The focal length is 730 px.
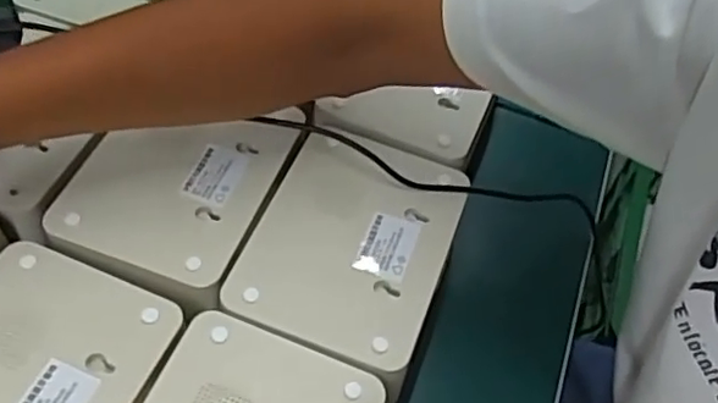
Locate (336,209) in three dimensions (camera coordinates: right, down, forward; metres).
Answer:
(-0.013, 0.004, 0.408)

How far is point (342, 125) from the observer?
17.63 inches

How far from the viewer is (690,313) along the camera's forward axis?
319 millimetres

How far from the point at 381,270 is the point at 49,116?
0.598 ft

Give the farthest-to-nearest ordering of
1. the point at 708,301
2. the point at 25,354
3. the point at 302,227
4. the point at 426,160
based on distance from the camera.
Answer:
the point at 426,160 > the point at 302,227 > the point at 25,354 > the point at 708,301

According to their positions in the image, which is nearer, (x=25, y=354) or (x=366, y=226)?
(x=25, y=354)

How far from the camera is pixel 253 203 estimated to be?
1.331 ft

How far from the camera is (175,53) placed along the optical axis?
35.4 cm

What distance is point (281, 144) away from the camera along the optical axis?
0.429 meters

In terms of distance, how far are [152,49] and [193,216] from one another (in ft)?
0.314

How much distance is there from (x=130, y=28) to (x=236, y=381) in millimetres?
176

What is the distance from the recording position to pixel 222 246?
38.8 cm

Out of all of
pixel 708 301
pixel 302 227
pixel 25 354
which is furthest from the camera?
pixel 302 227

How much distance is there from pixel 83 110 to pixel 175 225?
79 mm

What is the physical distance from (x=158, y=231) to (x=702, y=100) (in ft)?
0.895

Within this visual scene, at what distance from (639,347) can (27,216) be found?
13.65 inches

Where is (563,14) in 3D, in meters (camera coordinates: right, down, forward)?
(0.088, -0.081, 0.313)

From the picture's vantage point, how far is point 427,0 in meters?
0.368

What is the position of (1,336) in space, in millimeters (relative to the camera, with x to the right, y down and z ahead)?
(-170, 64, 345)

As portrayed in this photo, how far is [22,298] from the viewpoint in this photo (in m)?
0.358

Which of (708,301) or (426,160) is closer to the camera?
(708,301)

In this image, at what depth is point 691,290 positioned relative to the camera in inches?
12.39

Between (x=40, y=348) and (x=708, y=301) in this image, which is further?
(x=40, y=348)
